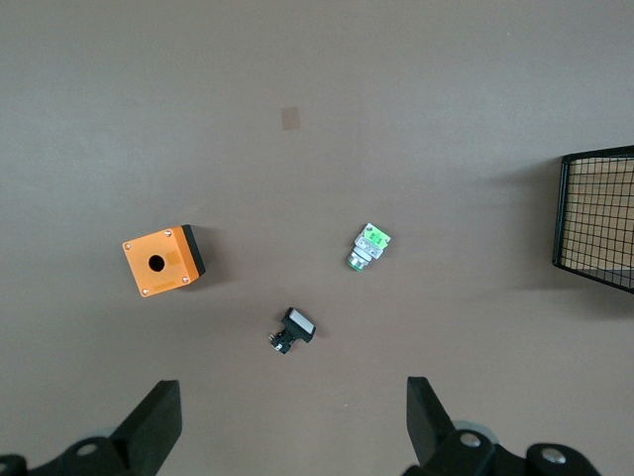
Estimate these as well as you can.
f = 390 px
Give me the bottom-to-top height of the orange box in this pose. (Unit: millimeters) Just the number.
63
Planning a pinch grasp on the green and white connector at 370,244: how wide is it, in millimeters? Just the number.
39
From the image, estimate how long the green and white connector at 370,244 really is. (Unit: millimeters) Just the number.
64
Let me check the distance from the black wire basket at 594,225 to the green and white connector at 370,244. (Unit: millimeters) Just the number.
295
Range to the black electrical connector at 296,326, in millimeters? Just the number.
537
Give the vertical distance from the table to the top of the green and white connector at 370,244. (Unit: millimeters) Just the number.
27
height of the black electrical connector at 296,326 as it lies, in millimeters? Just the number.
33
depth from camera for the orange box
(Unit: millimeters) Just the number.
495
